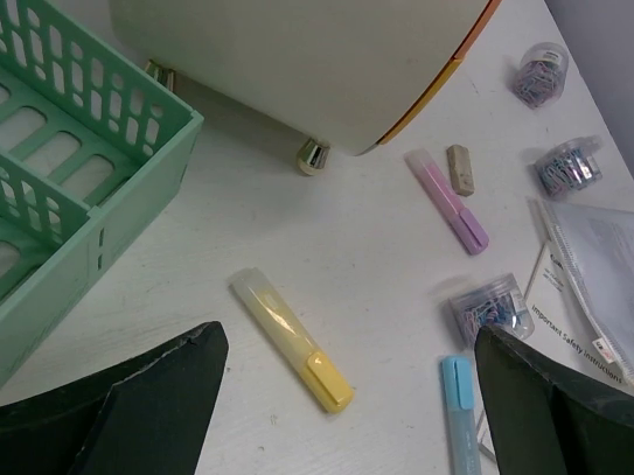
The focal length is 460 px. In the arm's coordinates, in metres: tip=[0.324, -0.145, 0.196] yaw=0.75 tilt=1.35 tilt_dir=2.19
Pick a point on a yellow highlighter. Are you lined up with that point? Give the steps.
Yellow highlighter: at (250, 284)
Spot straight below the gripper: (214, 410)
Gap right in the image ≈ 0.010 m
Gap up in the image ≈ 0.085 m
Image right, in the arm's axes = (cos(yaw), sin(yaw)) = (cos(0.75), sin(0.75)) = (0.732, 0.682)
Image up, in the arm's axes = (-sin(yaw), cos(yaw)) = (-0.682, 0.732)
Move = gap right * image right + gap up * image up = 0.010 * (0.732, 0.682) + 0.085 * (-0.682, 0.732) = (-0.051, 0.069) m
New position = tip + move = (0.324, -0.145) + (-0.051, 0.069) = (0.273, -0.076) m
Length of the move = sqrt((-0.051)^2 + 0.069^2) = 0.086 m
Lined up (within 0.02 m)? 0.086 >= 0.02, so no
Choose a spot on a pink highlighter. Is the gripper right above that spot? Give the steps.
Pink highlighter: at (434, 182)
Spot straight below the gripper: (214, 410)
Gap right in the image ≈ 0.173 m
Gap up in the image ≈ 0.227 m
Image right, in the arm's axes = (cos(yaw), sin(yaw)) = (cos(0.75), sin(0.75)) = (0.732, 0.682)
Image up, in the arm's axes = (-sin(yaw), cos(yaw)) = (-0.682, 0.732)
Move = gap right * image right + gap up * image up = 0.173 * (0.732, 0.682) + 0.227 * (-0.682, 0.732) = (-0.028, 0.284) m
New position = tip + move = (0.324, -0.145) + (-0.028, 0.284) = (0.296, 0.139) m
Length of the move = sqrt((-0.028)^2 + 0.284^2) = 0.285 m
Lined up (within 0.02 m)? 0.285 >= 0.02, so no
